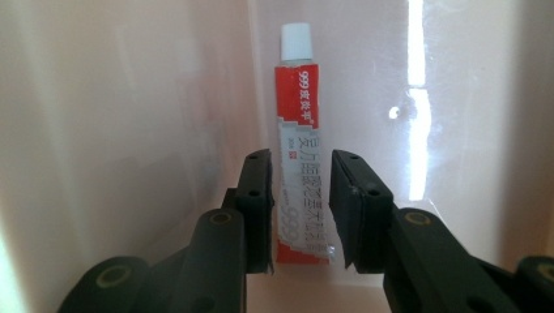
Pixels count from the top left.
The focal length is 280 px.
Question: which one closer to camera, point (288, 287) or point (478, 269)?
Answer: Going with point (478, 269).

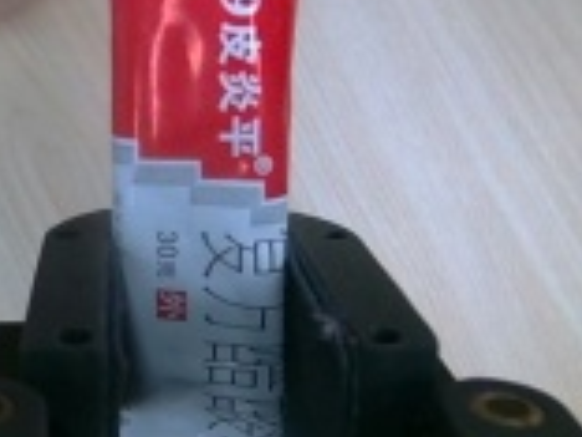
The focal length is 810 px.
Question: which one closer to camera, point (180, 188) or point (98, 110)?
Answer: Going with point (180, 188).

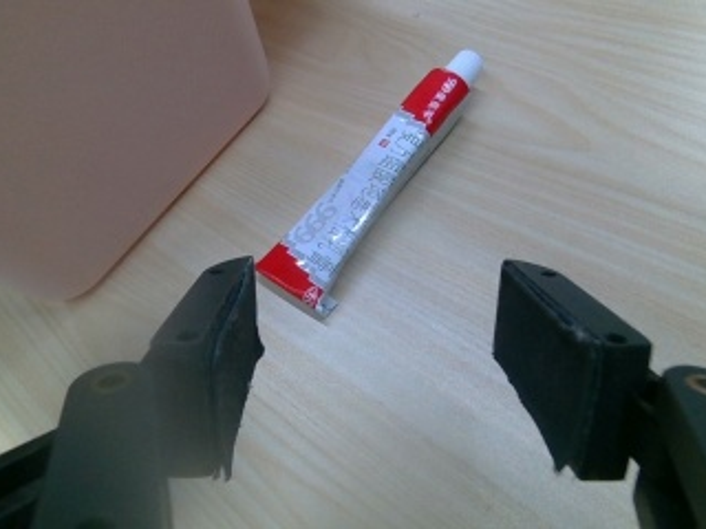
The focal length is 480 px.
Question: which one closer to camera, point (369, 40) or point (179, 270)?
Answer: Going with point (179, 270).

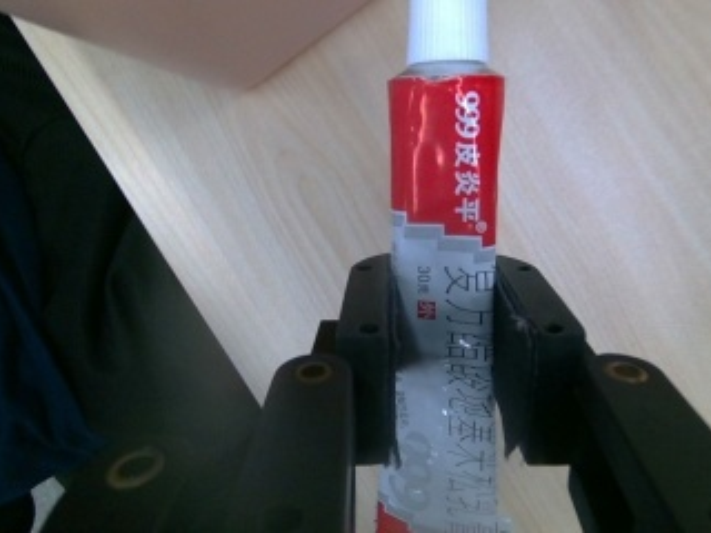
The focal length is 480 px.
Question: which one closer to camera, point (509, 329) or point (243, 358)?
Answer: Going with point (509, 329).

